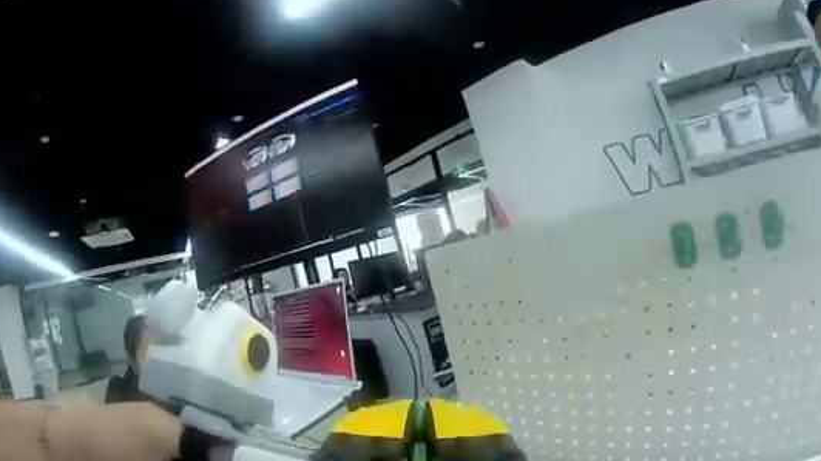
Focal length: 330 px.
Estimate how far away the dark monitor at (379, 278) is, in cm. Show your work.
Physical span ~ 38.5 cm
Opposite edges: (375, 256), (383, 293)
Span in pixels = sqrt((383 - 375)**2 + (293 - 256)**2) = 38 px
Distance = focal length * physical span / span in pixels = 330 * 38.5 / 38 = 334.3 cm
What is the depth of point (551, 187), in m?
2.612
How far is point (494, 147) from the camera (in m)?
2.897
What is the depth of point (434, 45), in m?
2.288
